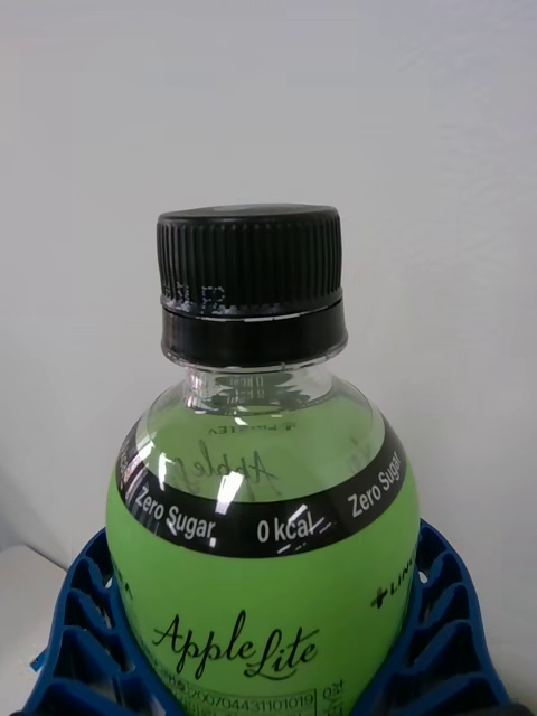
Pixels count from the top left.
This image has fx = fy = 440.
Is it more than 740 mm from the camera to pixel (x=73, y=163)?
Nope.
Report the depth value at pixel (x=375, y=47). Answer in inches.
8.3 in.
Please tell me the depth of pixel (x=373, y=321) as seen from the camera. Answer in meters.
0.269 m.
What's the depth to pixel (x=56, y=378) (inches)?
19.6 in.
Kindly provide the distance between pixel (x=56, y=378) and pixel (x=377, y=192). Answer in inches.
16.2 in.
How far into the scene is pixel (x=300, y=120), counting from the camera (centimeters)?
24.2 cm.
